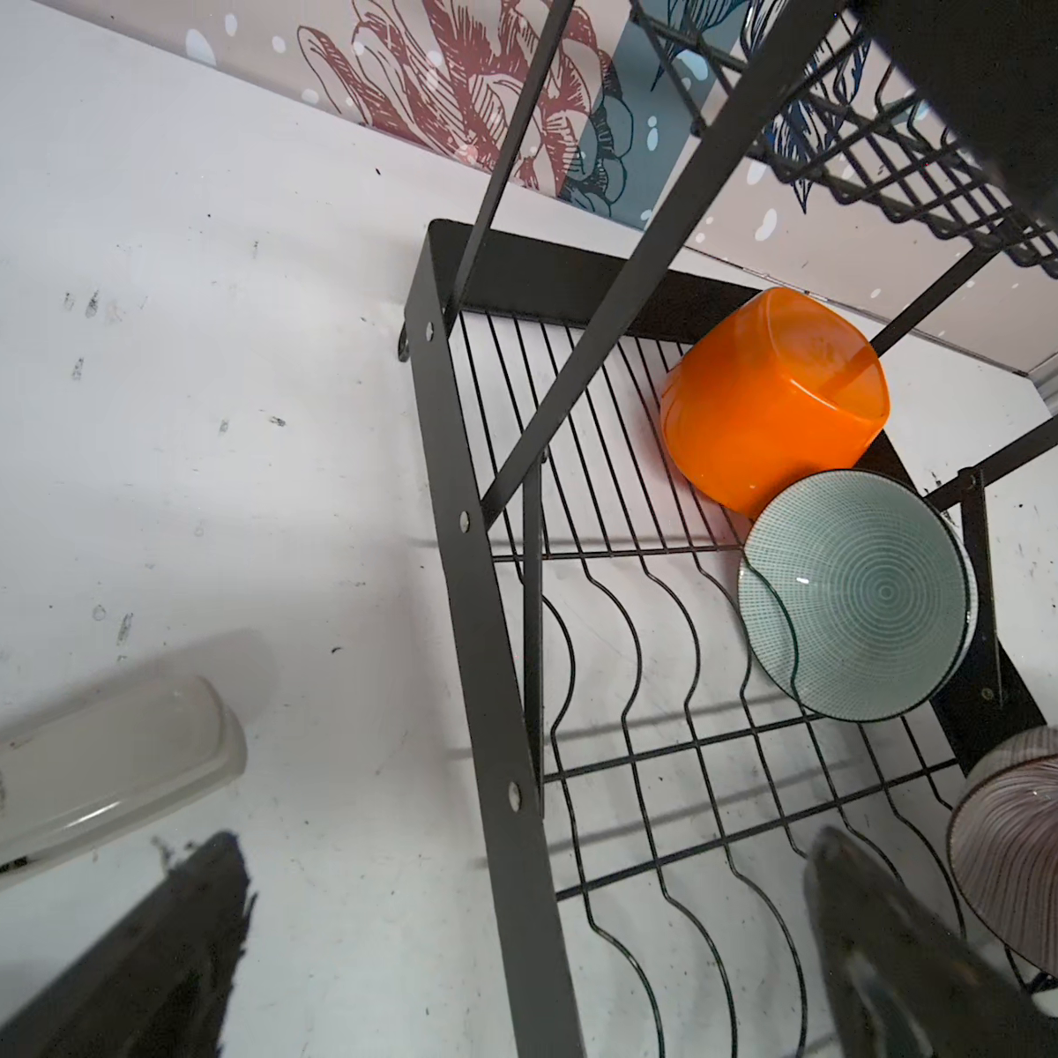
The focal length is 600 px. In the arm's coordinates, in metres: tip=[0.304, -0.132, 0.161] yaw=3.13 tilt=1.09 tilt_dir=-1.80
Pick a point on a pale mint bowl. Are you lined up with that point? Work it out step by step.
Pale mint bowl: at (858, 593)
Where the gripper would land if it went straight down: (355, 901)
Error right in the picture ≈ 0.223 m
Error up in the picture ≈ 0.125 m
Picture right, in the arm's axes = (cos(yaw), sin(yaw)) = (cos(3.13), sin(3.13)) = (-1.000, 0.012)
Picture up, in the arm's axes = (-sin(yaw), cos(yaw)) = (-0.012, -1.000)
Move = error right × picture right + error up × picture up = 0.223 × (-1.000, 0.012) + 0.125 × (-0.012, -1.000) = (-0.225, -0.122) m
Target = tip + move = (0.304, -0.132) + (-0.225, -0.122) = (0.079, -0.254) m
Length of the move = √((-0.225)² + (-0.122)²) = 0.256 m
Lined up (within 0.02 m)? 0.256 ≥ 0.02, so no
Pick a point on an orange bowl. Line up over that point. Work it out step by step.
Orange bowl: at (771, 404)
Where the gripper would land if it went straight down: (355, 901)
Error right in the picture ≈ 0.165 m
Error up in the picture ≈ 0.202 m
Picture right, in the arm's axes = (cos(yaw), sin(yaw)) = (cos(3.13), sin(3.13)) = (-1.000, 0.012)
Picture up, in the arm's axes = (-sin(yaw), cos(yaw)) = (-0.012, -1.000)
Move = error right × picture right + error up × picture up = 0.165 × (-1.000, 0.012) + 0.202 × (-0.012, -1.000) = (-0.167, -0.200) m
Target = tip + move = (0.304, -0.132) + (-0.167, -0.200) = (0.137, -0.332) m
Length of the move = √((-0.167)² + (-0.200)²) = 0.261 m
Lined up already (within 0.02 m)? 0.261 ≥ 0.02, so no
